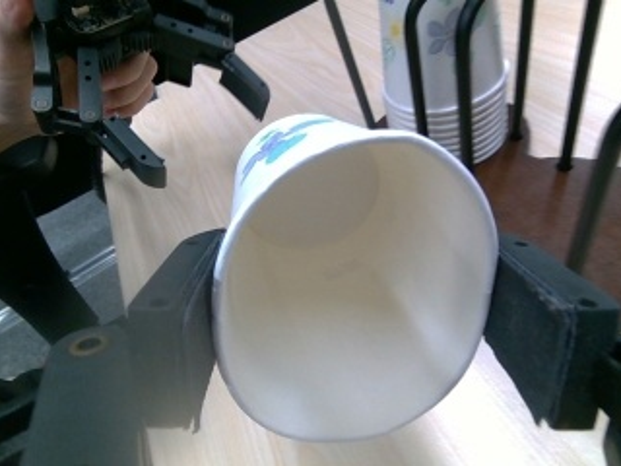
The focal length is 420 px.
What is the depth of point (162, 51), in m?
0.265
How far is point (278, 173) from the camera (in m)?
0.073
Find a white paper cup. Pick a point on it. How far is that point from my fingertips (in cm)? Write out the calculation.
Where the fingertips would meet: pixel (346, 257), depth ≈ 11.2 cm
White paper cup: pixel (358, 257), depth ≈ 14.5 cm
Ahead = object depth - fingertip depth = 14.5 - 11.2 = 3.3 cm
Right of the fingertips ≈ 0.6 cm
Down from the fingertips ≈ 0.2 cm
Total distance = sqrt(ahead^2 + right^2 + down^2) = sqrt(3.3^2 + 0.6^2 + 0.2^2) = 3.4 cm
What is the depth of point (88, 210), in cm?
161.0
